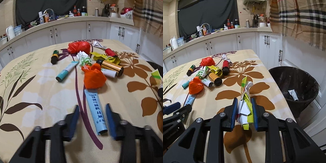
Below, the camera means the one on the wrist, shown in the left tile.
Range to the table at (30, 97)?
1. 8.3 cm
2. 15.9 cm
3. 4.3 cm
2.

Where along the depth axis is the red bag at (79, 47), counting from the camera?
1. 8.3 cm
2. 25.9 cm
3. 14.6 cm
2.

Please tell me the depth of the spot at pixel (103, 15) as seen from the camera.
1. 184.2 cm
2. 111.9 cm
2.

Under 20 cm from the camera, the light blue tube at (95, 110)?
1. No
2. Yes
2.

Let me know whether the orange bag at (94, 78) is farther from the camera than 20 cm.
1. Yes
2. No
2.

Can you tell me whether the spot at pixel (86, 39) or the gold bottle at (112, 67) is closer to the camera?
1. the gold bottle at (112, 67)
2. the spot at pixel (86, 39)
1.

